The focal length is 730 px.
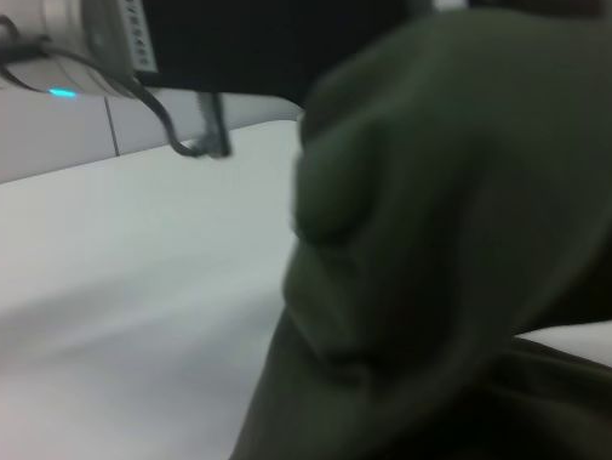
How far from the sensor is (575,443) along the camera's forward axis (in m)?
0.305

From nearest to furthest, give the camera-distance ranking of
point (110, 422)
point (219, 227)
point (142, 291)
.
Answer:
point (110, 422) → point (142, 291) → point (219, 227)

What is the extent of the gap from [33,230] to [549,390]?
44.8cm

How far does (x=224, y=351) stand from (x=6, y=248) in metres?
0.268

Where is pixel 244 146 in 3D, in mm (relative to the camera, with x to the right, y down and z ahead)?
(-67, -90, 788)

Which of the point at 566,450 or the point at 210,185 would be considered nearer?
the point at 566,450

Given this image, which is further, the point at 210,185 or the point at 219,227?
the point at 210,185

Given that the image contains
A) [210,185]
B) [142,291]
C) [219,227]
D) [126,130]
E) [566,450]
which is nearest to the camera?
[566,450]

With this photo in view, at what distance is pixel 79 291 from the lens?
0.502m

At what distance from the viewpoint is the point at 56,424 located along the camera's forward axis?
1.208 ft

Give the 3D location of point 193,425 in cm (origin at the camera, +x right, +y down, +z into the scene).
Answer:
(-5.5, 9.5, 35.6)

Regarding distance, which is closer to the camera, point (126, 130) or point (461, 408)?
point (461, 408)

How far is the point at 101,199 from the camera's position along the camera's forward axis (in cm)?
67.2

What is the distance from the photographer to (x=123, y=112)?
79.0 centimetres

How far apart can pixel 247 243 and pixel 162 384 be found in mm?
179

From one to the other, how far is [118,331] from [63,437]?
3.81 inches

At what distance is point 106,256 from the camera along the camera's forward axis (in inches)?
21.85

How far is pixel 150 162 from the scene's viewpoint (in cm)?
76.5

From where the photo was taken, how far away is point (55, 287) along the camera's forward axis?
20.24 inches

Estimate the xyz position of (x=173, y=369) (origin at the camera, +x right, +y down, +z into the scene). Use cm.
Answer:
(-7.2, 7.6, 40.1)

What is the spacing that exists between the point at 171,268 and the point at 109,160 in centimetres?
30.4

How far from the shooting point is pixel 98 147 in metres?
0.787

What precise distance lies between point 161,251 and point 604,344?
1.028ft
